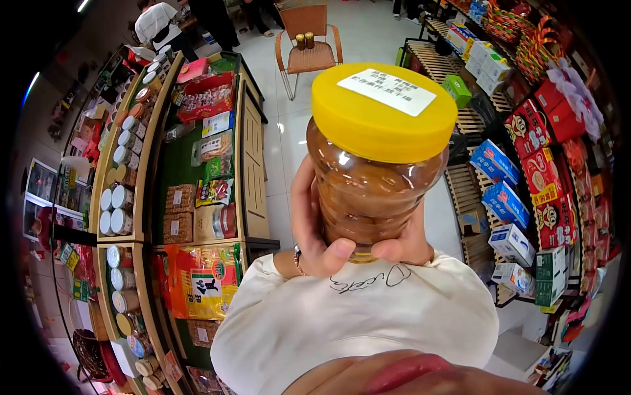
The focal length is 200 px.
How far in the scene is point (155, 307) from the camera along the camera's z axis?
52.3 centimetres

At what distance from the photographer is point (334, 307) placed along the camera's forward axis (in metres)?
0.24

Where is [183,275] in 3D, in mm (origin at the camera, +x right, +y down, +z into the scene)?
(-682, 383, 776)

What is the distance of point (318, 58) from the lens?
1.44m

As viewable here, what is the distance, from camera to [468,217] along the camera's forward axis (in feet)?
4.01

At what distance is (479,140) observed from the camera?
3.713 feet

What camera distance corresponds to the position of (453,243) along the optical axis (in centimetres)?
145.2

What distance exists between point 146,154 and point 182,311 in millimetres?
782

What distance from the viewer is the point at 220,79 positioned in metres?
1.11

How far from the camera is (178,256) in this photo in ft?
2.63

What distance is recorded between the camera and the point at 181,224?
35.03 inches

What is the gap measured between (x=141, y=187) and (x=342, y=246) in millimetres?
884

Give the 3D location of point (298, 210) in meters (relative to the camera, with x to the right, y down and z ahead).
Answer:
(-0.020, 0.011, 0.176)

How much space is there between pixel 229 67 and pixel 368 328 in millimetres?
1834

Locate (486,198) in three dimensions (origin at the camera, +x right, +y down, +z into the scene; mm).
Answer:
(1082, -1, 980)
